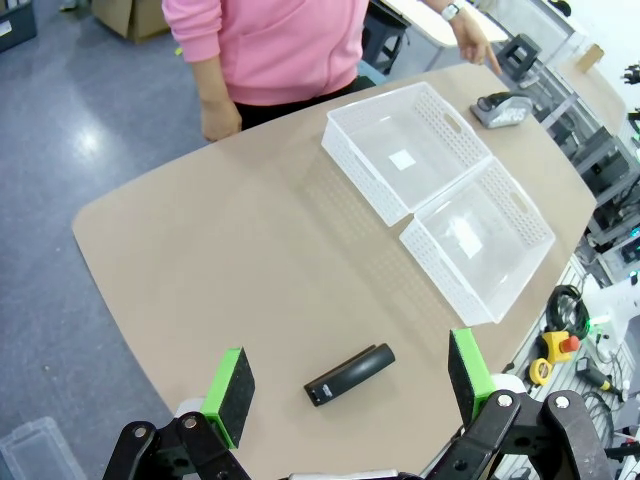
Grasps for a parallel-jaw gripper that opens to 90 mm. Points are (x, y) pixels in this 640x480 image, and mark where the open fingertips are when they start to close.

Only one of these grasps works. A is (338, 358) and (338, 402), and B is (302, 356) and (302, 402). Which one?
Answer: A

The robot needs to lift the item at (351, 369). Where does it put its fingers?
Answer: [[337, 359], [356, 391]]

